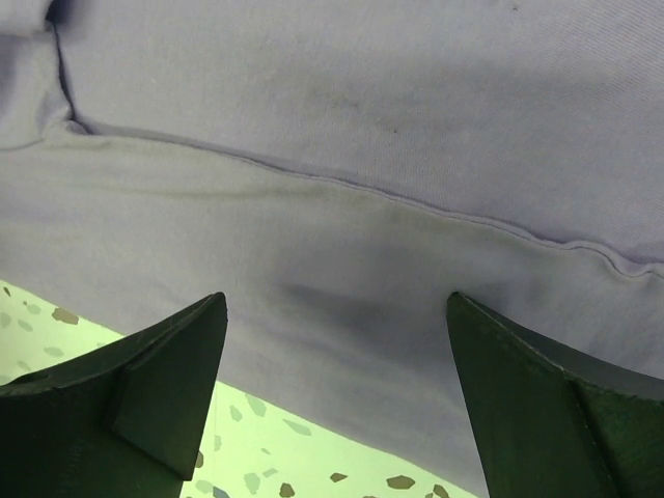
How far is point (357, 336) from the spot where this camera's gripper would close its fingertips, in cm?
2.6

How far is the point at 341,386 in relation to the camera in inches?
7.09

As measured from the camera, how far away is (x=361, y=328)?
166mm

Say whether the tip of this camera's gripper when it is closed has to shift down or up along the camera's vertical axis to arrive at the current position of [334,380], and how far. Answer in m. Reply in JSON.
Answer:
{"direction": "down", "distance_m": 0.037}

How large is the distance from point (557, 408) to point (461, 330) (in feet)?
0.195

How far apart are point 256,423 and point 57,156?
16.1 cm

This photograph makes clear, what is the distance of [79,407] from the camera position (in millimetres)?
66

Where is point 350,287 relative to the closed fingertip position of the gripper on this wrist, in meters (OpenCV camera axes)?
(0.005, -0.005, 0.012)

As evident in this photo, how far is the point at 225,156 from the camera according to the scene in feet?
0.521

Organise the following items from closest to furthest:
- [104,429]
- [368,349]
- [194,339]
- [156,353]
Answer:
[104,429] → [156,353] → [194,339] → [368,349]

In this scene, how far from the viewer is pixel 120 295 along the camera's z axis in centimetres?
20.8

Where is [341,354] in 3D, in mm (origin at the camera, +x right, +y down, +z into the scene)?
(1, 42, 174)

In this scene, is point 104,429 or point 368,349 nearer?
point 104,429

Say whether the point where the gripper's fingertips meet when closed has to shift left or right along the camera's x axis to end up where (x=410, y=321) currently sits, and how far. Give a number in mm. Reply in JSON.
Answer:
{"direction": "right", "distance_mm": 28}

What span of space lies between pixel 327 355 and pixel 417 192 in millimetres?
81

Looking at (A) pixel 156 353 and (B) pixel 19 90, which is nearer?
(A) pixel 156 353

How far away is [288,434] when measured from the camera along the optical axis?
0.204 m

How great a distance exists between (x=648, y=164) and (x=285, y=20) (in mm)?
120

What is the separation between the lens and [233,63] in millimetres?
145

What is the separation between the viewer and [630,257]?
0.125 meters

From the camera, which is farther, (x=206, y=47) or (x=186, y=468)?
(x=206, y=47)

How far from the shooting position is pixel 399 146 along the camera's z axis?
13.7 centimetres

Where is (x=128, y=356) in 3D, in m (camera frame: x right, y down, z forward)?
(-0.046, 0.022, 0.088)

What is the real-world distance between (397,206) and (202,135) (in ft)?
0.268

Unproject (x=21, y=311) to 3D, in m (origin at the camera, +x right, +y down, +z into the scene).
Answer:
(-0.195, 0.034, 0.246)

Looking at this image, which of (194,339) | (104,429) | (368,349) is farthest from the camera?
(368,349)

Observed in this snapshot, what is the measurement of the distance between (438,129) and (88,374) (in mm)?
115
